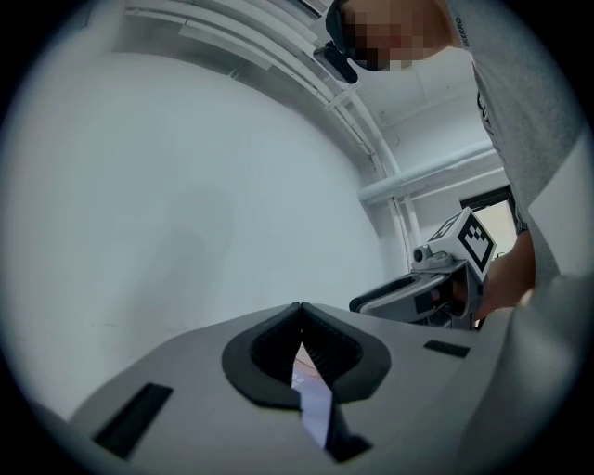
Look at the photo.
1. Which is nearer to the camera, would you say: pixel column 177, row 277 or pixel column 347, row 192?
Pixel column 177, row 277, it seems.
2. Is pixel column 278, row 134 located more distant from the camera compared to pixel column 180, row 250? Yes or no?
yes
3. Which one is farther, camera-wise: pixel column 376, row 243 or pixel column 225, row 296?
My answer is pixel column 376, row 243.
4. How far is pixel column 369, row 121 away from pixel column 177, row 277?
Roughly 2080 millimetres in a straight line.
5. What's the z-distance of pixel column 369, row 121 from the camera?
It's roughly 1250 millimetres from the lens.
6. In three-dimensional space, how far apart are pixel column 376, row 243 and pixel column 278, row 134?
Estimated: 1547 millimetres.
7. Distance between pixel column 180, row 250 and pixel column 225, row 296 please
Best guess: 217 millimetres.
